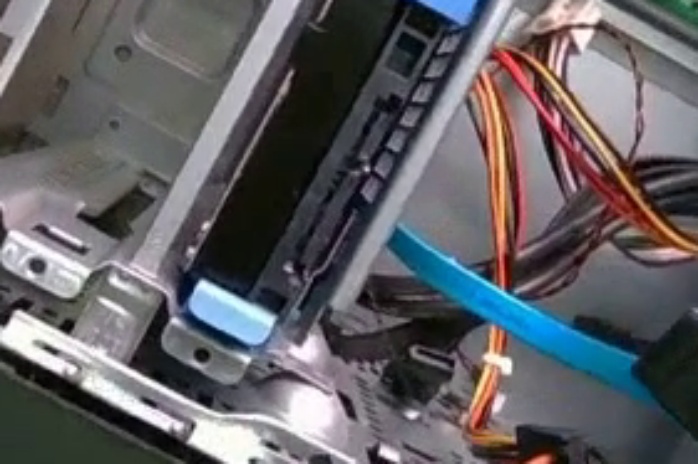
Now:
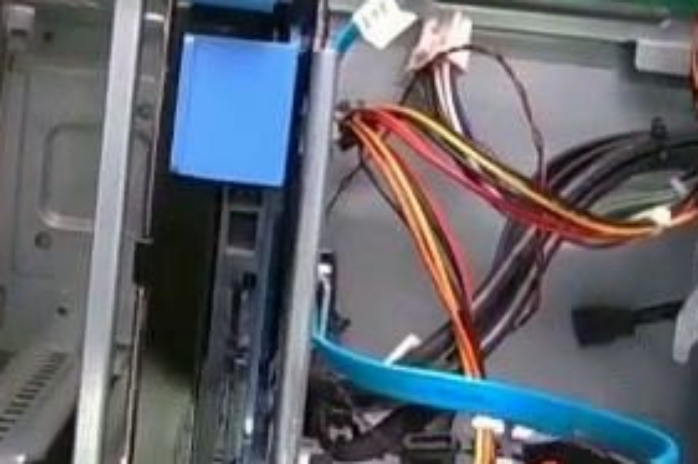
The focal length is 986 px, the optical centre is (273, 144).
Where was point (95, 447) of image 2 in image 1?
[186, 201]
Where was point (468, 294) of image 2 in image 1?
[518, 241]
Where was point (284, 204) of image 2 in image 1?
[456, 46]
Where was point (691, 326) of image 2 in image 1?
out of view
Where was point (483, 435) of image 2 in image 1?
[490, 370]
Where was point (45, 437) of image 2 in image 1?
[101, 202]
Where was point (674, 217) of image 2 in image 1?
out of view
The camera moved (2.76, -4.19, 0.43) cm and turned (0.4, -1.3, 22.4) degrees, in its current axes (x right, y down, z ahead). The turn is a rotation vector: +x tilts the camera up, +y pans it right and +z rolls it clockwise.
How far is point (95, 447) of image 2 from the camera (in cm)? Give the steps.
Match in image 1: (186, 201)
Lens distortion: small
Corrected for the turn = (186, 201) rotated by (-0.4, 1.3, -22.4) degrees = (237, 232)
Parallax in y = 232 - 447 = -215 px
Pixels from centre = 232 - 144 = 88 px
Depth = (focal length * move down - pixels from centre * move ahead) / parallax = (986 * (-4.19) - 88 * 0.43) / (-215) = (-4131.34 - 37.84) / (-215) = -4169.18 / (-215) = 19.4 cm
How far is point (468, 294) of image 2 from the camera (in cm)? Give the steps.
Match in image 1: (518, 241)
Lens distortion: small
Corrected for the turn = (518, 241) rotated by (-0.4, 1.3, -22.4) degrees = (561, 143)
Parallax in y = 143 - 294 = -151 px
Pixels from centre = 143 - 144 = -1 px
Depth = (focal length * move down - pixels from centre * move ahead) / parallax = (986 * (-4.19) - (-1) * 0.43) / (-151) = (-4131.34 - (-0.43)) / (-151) = -4130.91 / (-151) = 27.4 cm
